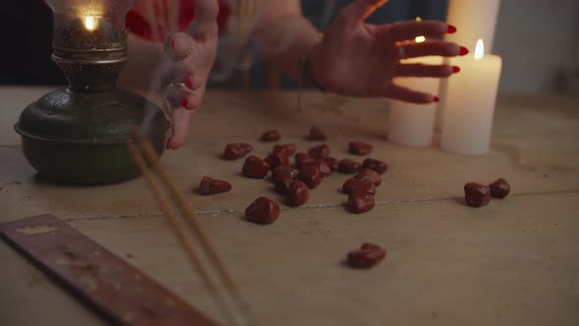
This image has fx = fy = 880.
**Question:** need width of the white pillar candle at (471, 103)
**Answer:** 5.6cm or so.

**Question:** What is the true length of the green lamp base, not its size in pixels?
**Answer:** About 13.5cm, I think.

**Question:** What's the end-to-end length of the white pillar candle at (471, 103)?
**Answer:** 13.0cm, roughly.

